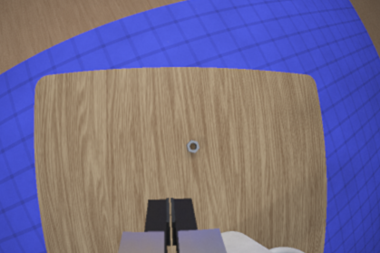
How far across, left or right, is the nut @ (196,146) from the jaws in inches?
1.3 in right.
The nut @ (196,146): still ahead of the fingertips after they advance 7 in in the direction they face?
No.
